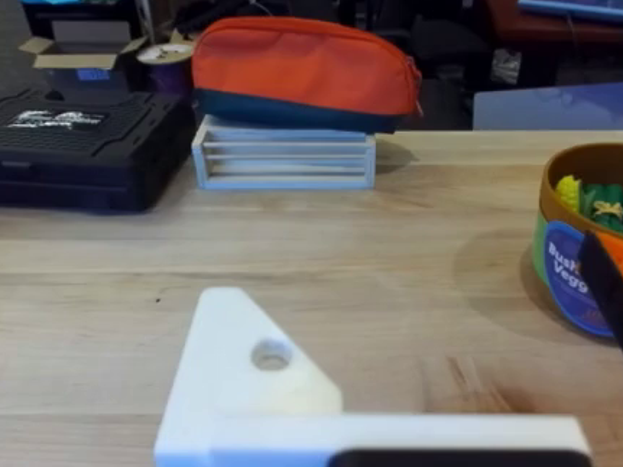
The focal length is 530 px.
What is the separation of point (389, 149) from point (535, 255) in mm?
259

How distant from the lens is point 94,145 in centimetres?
51.9

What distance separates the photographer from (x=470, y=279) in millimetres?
431

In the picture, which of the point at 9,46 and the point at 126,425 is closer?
the point at 126,425

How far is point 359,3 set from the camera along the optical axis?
2.312 m

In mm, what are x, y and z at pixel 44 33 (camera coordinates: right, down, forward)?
(-1320, -987, 2663)

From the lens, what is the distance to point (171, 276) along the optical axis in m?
0.450

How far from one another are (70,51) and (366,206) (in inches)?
105.77

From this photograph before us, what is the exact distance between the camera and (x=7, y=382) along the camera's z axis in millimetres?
369

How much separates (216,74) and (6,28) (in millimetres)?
3585

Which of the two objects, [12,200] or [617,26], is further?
[617,26]

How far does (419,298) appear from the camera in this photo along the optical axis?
0.416 metres

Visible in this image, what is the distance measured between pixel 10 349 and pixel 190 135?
314 millimetres

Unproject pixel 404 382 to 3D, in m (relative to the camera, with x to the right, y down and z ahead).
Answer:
(0.063, 0.100, 0.353)

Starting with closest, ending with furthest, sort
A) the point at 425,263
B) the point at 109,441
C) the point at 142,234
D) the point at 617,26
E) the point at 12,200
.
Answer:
1. the point at 109,441
2. the point at 425,263
3. the point at 142,234
4. the point at 12,200
5. the point at 617,26

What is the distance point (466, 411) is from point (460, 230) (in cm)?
19.8

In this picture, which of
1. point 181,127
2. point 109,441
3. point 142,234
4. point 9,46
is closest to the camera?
point 109,441

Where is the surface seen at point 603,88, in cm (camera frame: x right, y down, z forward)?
(85.9, -42.5, 150.4)

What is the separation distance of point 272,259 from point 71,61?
253.1cm

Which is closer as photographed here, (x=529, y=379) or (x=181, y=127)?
(x=529, y=379)

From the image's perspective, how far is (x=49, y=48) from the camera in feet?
8.777

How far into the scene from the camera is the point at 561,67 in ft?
5.652

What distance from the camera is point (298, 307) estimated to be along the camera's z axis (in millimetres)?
414
